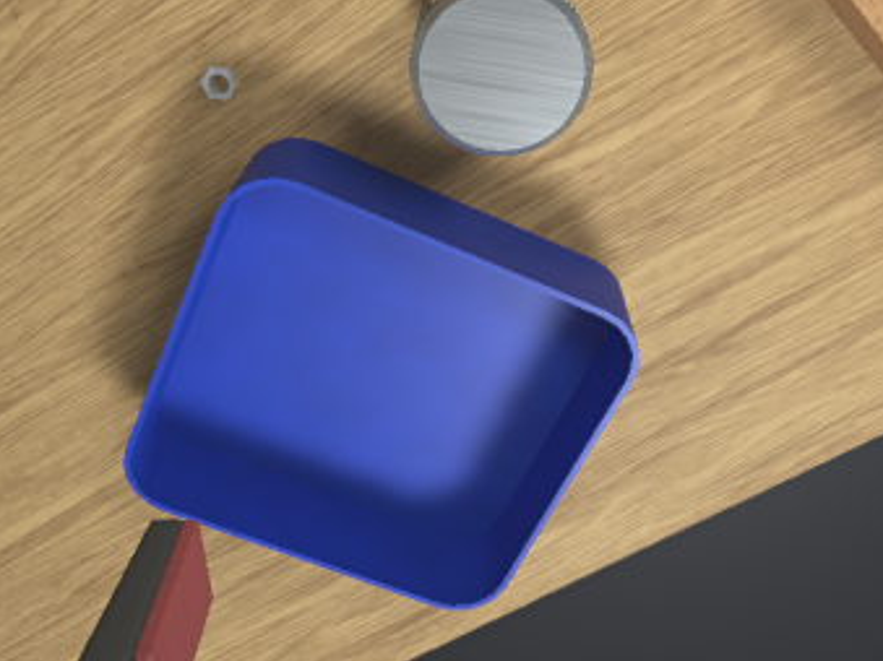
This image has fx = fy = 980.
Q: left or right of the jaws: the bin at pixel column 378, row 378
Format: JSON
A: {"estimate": "left"}
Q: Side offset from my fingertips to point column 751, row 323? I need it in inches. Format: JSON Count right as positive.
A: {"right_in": 5.8}
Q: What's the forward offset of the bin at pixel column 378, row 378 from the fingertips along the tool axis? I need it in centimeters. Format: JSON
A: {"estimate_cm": 37.5}
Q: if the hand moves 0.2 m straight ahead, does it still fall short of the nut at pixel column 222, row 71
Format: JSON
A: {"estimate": true}
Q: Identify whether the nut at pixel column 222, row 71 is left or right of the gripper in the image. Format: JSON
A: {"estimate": "left"}
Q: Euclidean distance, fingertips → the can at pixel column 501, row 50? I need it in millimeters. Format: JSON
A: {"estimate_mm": 275}
